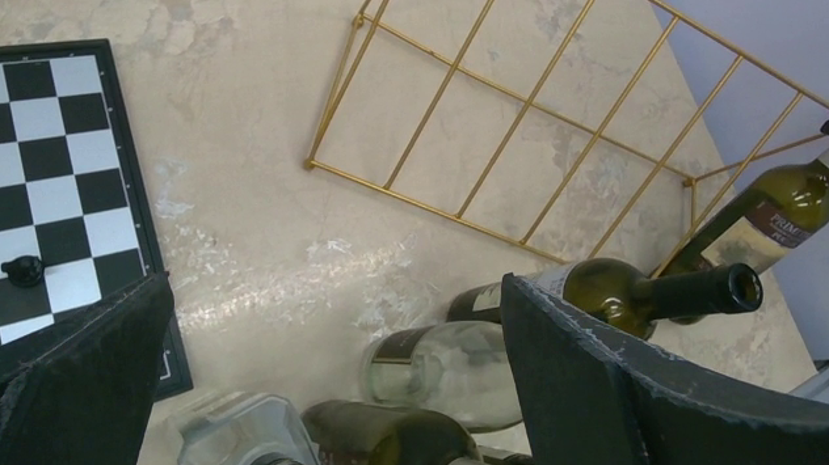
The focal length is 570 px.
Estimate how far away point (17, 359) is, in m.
0.09
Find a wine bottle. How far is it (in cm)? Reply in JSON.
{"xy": [783, 206], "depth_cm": 55.6}
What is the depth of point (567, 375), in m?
0.11
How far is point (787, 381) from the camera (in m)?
0.73
